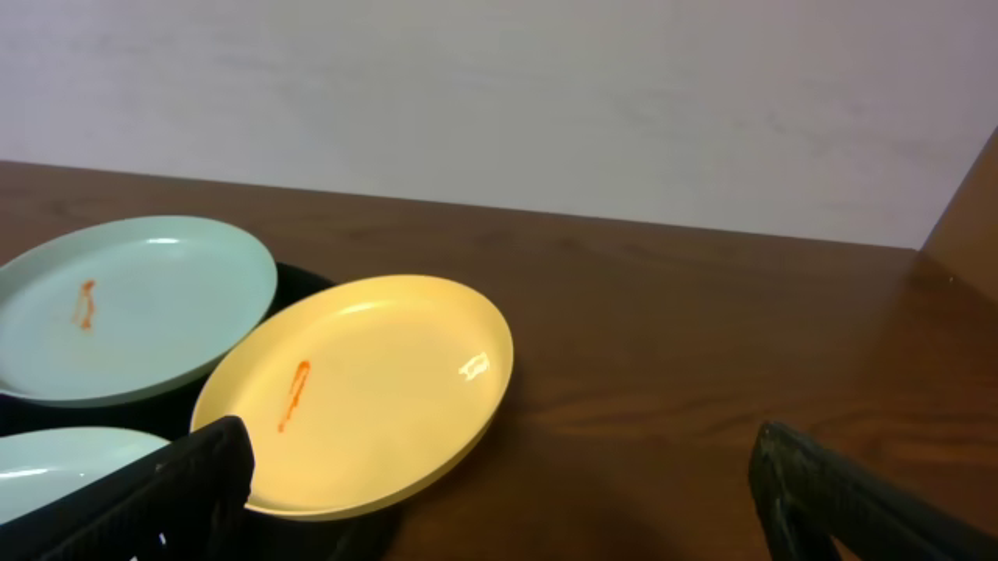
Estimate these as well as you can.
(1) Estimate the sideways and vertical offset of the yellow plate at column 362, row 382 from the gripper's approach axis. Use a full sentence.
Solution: The sideways and vertical offset from the gripper's axis to the yellow plate at column 362, row 382 is 0.085 metres left and 0.123 metres down.
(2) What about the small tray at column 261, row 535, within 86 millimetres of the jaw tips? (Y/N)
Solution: N
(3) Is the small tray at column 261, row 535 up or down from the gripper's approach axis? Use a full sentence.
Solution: For pointing at the small tray at column 261, row 535, the required vertical shift in the end effector's frame is down.
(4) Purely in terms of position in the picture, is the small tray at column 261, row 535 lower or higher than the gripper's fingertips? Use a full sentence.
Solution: The small tray at column 261, row 535 is lower in the picture.
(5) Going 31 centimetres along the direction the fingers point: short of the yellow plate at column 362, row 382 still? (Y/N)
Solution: N
